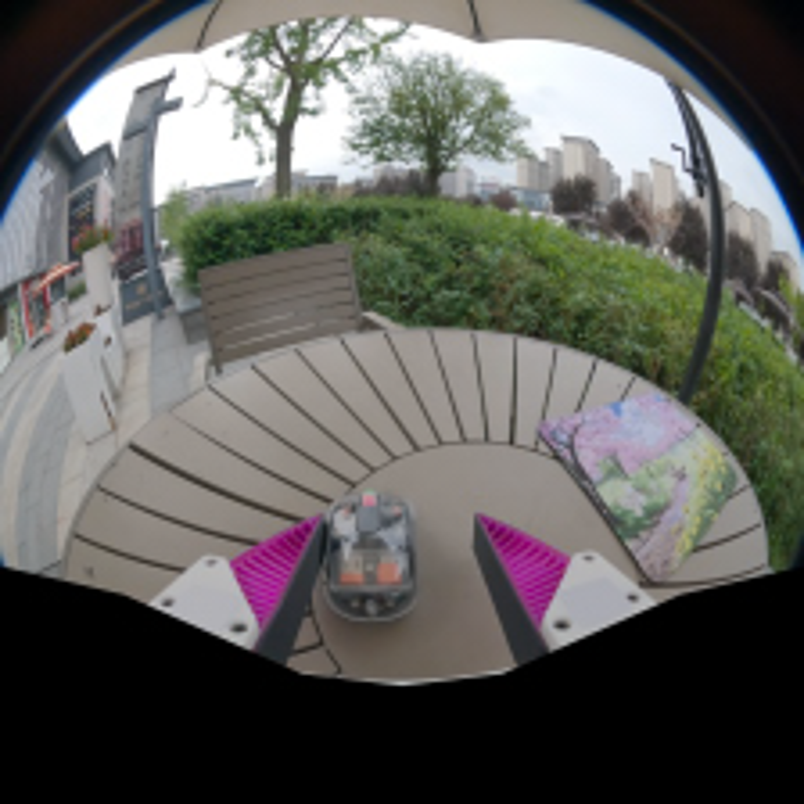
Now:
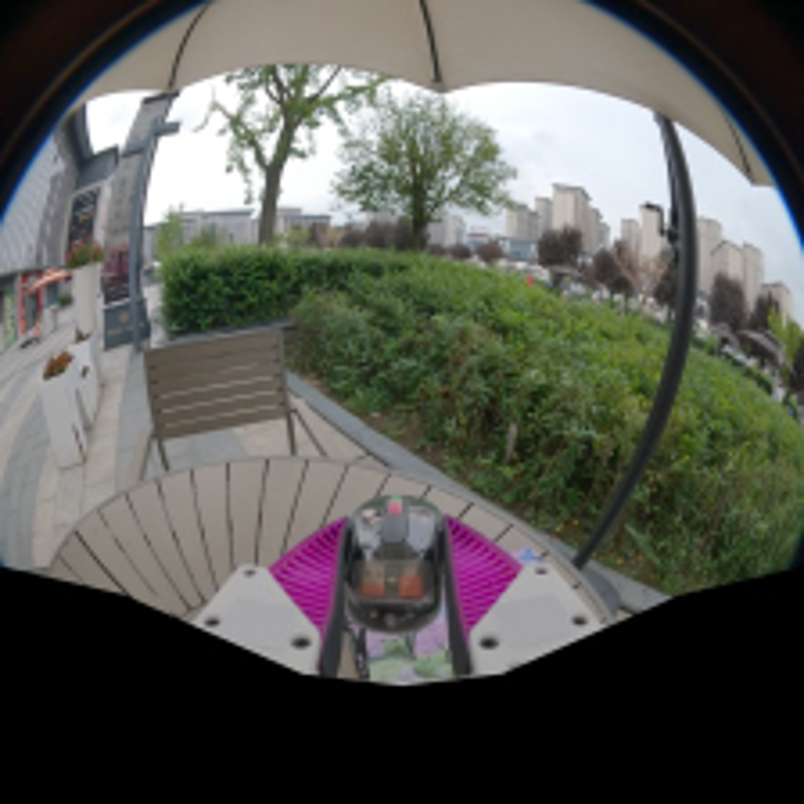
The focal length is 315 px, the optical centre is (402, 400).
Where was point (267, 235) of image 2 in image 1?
[285, 190]
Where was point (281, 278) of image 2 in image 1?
[307, 227]
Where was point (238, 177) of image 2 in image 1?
[247, 142]
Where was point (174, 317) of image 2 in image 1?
[197, 277]
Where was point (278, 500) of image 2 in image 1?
[418, 360]
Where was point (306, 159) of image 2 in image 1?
[317, 116]
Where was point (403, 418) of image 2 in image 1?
hidden
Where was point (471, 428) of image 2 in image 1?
hidden
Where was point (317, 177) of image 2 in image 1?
[328, 134]
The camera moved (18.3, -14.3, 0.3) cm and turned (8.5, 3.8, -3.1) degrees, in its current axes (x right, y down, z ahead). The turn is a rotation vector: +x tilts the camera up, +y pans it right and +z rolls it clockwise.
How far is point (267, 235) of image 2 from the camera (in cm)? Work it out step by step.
Match in image 1: (285, 190)
Lens distortion: too large to triangulate
Depth ≈ 398.5 cm
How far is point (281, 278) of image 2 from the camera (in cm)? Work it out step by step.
Match in image 1: (307, 227)
Lens distortion: too large to triangulate
Depth ≈ 313.0 cm
